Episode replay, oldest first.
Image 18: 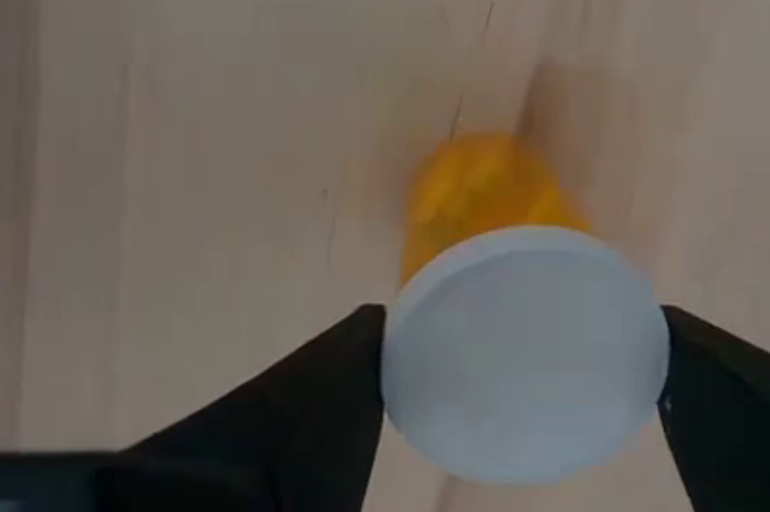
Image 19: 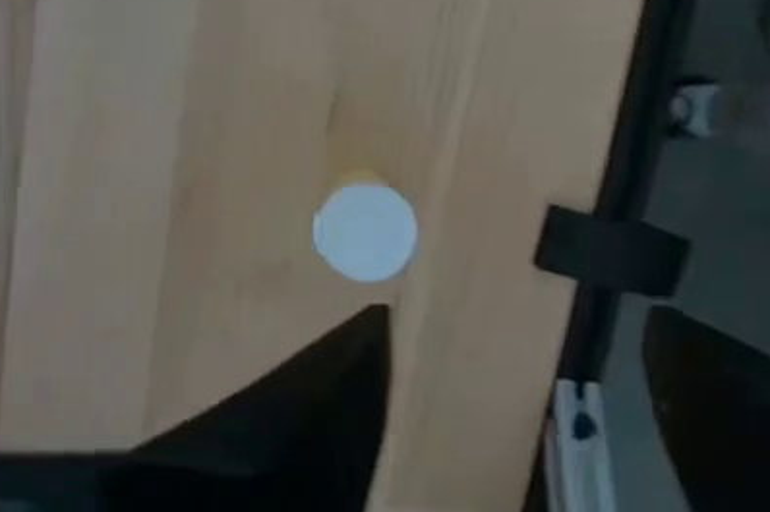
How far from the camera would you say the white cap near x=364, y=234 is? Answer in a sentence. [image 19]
It's about 16.5 cm away.

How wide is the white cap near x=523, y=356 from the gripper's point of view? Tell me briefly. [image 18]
4.2 cm wide.

